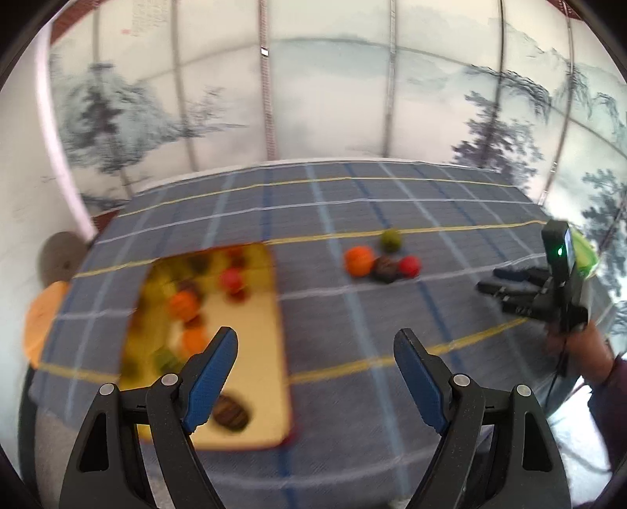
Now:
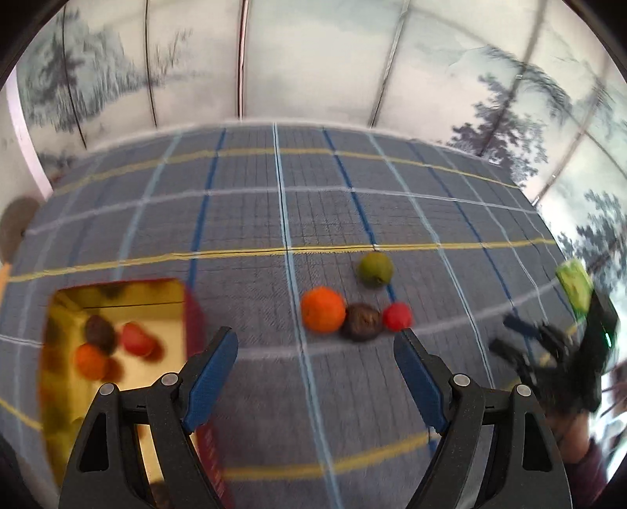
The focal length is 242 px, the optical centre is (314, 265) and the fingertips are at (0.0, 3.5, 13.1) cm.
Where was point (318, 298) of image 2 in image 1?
[354, 253]
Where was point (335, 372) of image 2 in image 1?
[371, 301]
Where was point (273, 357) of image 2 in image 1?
[326, 294]
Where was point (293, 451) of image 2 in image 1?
[347, 351]
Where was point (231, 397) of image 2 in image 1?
[298, 319]
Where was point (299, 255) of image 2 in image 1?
[336, 238]
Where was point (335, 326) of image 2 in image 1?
[368, 270]
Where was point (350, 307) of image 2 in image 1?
[376, 259]
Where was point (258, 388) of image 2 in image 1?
[317, 313]
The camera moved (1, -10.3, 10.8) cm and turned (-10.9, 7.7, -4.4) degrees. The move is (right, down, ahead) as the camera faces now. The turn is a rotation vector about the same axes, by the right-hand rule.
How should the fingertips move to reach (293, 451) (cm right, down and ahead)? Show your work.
In image 1: (347, 351)
Lens distortion: too large to triangulate
Depth by eye ≈ 15.2 cm
Right of the camera ≈ -1.7 cm
Down from the camera ≈ 15.0 cm
From the fingertips = (right, down, depth) - fingertips = (-1.7, 15.0, 15.2) - (0.0, 3.5, 13.1) = (-1.7, 11.5, 2.1) cm
If I closed now, would that point be between the fingertips? no
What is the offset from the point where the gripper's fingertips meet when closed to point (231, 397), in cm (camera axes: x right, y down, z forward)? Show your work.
In image 1: (298, 319)
Lens distortion: too large to triangulate
Depth by eye ≈ 17.2 cm
Right of the camera ≈ -7.0 cm
Down from the camera ≈ 11.1 cm
From the fingertips = (right, down, depth) - fingertips = (-7.0, 11.1, 17.2) - (0.0, 3.5, 13.1) = (-7.0, 7.6, 4.1) cm
If I closed now, would that point be between the fingertips? no
